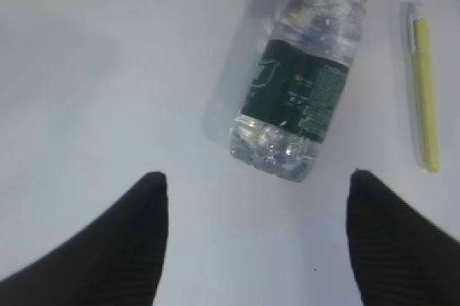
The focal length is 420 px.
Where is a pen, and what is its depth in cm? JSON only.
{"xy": [417, 24], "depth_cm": 31.7}
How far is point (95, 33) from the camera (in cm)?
30.8
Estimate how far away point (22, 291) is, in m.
0.066
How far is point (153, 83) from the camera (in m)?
0.310
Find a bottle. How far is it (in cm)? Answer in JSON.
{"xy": [282, 121], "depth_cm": 25.8}
